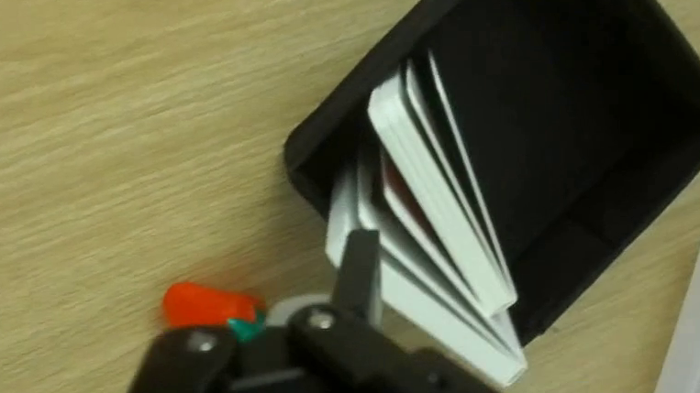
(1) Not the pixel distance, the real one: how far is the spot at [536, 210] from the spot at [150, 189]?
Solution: 195 mm.
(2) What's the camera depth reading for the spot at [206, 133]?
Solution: 335 mm.
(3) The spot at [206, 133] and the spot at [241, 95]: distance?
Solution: 25 mm.
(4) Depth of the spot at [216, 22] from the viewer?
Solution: 322 mm.
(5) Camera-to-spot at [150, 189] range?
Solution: 339 mm.
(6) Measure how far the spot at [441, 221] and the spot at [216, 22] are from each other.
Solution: 156 mm.
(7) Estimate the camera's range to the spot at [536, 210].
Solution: 353 mm.
